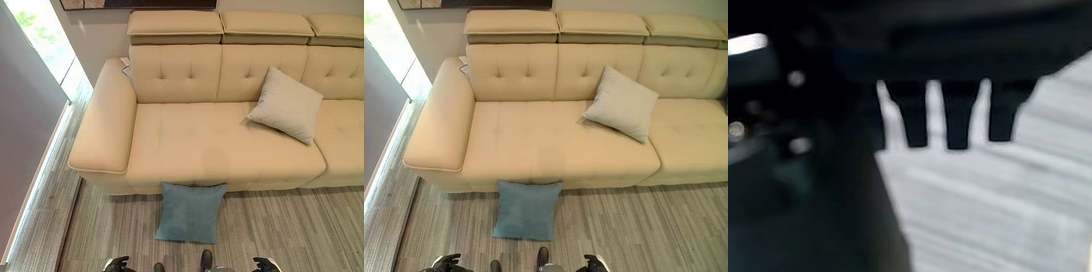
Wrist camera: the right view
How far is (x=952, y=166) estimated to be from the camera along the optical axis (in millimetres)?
693

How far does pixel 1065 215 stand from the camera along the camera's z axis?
0.619 metres

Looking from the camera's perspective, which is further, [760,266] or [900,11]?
[760,266]

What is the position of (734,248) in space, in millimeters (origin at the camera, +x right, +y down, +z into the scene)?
(-32, 21, 70)

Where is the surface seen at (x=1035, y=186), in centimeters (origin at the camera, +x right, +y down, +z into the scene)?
(23.9, 9.6, 65.0)

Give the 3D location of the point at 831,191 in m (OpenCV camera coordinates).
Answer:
(-0.015, 0.011, 0.072)

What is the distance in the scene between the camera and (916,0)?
50 mm

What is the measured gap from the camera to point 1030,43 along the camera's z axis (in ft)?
0.189

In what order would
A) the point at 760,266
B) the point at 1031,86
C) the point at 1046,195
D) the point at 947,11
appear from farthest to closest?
the point at 1046,195
the point at 1031,86
the point at 760,266
the point at 947,11

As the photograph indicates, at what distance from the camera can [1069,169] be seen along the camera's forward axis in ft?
2.133

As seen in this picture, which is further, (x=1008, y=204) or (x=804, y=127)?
(x=1008, y=204)

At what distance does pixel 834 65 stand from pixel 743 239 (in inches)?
1.42

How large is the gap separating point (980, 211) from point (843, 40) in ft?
2.059

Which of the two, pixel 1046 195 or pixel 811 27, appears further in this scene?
pixel 1046 195

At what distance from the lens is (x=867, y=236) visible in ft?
0.265

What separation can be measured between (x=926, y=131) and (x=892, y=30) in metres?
0.091

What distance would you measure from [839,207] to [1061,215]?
633 mm

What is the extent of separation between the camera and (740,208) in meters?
0.066

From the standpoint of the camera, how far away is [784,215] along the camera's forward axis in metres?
0.068

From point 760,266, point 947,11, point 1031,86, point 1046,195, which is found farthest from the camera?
point 1046,195

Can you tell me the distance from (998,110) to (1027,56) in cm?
7.1

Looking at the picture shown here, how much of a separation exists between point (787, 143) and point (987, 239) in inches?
24.23

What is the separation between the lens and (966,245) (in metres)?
0.632
